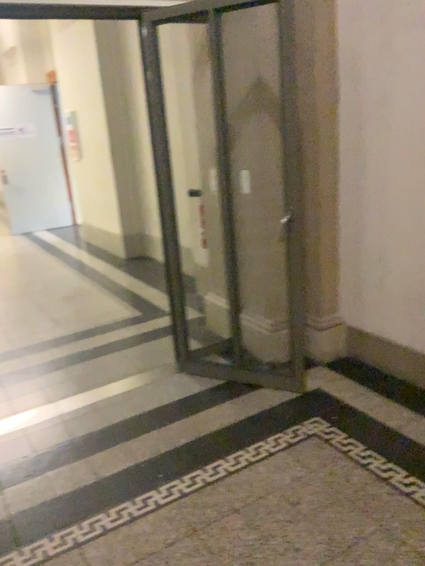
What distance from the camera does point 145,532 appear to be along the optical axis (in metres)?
2.06

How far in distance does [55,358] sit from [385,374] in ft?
7.28

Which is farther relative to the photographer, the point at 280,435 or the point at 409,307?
the point at 409,307

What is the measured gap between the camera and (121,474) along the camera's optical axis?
2408mm

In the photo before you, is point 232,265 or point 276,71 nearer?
point 276,71

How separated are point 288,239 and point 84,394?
1.53 m

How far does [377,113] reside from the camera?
2772mm

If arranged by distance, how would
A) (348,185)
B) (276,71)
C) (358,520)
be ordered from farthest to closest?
(348,185) → (276,71) → (358,520)

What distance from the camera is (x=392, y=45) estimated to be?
8.54 feet

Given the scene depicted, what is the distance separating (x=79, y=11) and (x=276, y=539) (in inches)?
104

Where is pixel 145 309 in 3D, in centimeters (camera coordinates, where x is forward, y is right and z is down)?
(453, -58, 23)

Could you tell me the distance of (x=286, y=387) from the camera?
3.07 meters

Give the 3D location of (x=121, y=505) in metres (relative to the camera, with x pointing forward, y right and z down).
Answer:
(2.21, -0.38, 0.94)

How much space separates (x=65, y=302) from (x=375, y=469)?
3.34m

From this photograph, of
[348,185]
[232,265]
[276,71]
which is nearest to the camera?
[276,71]

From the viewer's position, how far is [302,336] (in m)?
3.34

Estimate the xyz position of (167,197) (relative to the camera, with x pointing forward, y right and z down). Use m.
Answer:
(3.01, -0.26, -0.49)

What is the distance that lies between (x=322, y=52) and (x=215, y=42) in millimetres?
593

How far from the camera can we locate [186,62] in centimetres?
409

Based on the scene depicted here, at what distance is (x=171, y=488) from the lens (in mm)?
2289

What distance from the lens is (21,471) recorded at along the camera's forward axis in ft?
8.12

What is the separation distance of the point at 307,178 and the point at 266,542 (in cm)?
196

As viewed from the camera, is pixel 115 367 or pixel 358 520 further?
pixel 115 367
